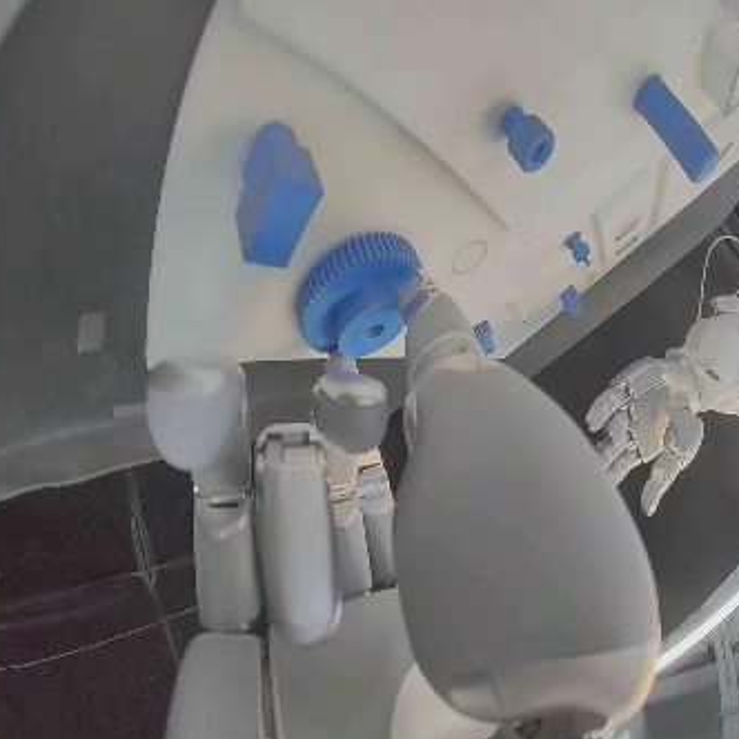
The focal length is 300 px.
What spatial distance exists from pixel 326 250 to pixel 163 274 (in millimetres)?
59

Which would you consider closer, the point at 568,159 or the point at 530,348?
the point at 568,159

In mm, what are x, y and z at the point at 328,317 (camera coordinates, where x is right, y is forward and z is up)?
(-18, 129, 18)

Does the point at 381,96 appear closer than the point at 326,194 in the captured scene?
Yes

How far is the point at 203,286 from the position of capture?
0.331 feet

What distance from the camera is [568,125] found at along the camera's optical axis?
0.08m

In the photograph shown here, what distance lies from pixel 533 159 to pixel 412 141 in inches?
1.52

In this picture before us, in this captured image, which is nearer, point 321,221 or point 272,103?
point 272,103

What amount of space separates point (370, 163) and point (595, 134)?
3.76 inches

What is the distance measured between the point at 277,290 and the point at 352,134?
0.06m

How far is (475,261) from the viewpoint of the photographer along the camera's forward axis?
0.535 ft

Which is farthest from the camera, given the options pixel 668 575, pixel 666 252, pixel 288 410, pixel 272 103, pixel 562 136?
pixel 668 575

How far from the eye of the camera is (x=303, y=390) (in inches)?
8.44

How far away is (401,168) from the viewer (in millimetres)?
96

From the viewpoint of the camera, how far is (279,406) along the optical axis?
0.701 feet

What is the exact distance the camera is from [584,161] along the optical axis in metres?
0.10

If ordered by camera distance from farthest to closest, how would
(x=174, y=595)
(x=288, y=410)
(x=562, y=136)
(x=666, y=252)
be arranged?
(x=174, y=595), (x=666, y=252), (x=288, y=410), (x=562, y=136)

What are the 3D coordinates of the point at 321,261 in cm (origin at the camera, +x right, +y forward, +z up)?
(-1.9, 11.7, 3.4)

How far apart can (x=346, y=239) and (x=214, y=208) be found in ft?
0.16

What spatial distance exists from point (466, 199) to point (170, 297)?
0.12 m

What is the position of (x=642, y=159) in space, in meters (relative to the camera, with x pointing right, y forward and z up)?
(0.167, 0.124, 0.118)

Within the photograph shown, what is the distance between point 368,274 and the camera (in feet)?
0.39

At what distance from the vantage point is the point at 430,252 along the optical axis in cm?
14.1
